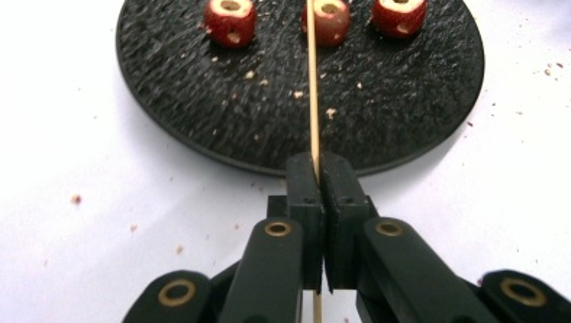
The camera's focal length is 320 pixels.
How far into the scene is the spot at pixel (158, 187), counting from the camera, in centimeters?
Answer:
Around 15.2 cm.
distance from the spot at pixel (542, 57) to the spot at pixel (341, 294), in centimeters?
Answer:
About 21.3 cm, straight-line.
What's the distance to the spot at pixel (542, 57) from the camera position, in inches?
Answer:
It's 8.3 in away.
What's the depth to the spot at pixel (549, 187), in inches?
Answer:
Its depth is about 6.5 in.
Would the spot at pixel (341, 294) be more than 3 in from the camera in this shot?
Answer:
Yes.
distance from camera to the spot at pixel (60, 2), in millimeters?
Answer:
I'd say 210 mm.
